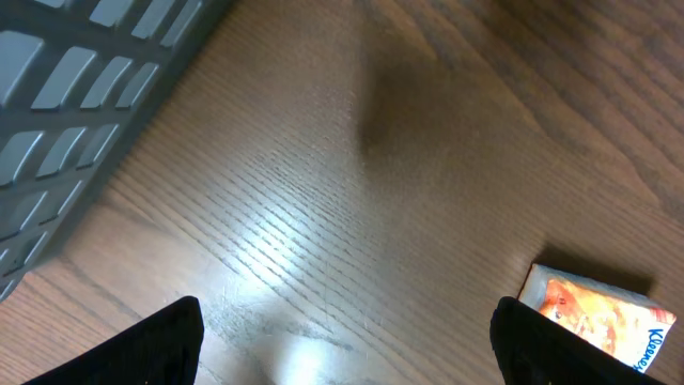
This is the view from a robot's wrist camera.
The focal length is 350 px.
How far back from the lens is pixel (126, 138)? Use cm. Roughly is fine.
Approx. 21 centimeters.
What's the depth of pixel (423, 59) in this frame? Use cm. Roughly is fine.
Approx. 20 centimeters.
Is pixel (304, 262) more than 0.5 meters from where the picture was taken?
No.
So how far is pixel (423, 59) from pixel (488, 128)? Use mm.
Approx. 56 millimeters.
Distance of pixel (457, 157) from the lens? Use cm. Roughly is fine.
Approx. 21 centimeters.
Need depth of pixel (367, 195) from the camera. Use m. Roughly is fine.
Approx. 0.22 meters.
